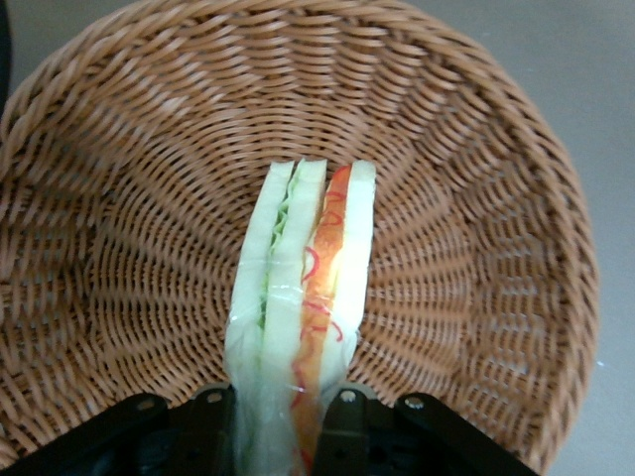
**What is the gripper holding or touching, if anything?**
The gripper is holding a wrapped sandwich.

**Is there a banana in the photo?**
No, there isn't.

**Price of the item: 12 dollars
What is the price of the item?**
The price of the item is 12 dollars.

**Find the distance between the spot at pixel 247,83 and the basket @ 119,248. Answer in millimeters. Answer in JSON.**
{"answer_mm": 112}

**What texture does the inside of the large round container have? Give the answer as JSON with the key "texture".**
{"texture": "woven"}

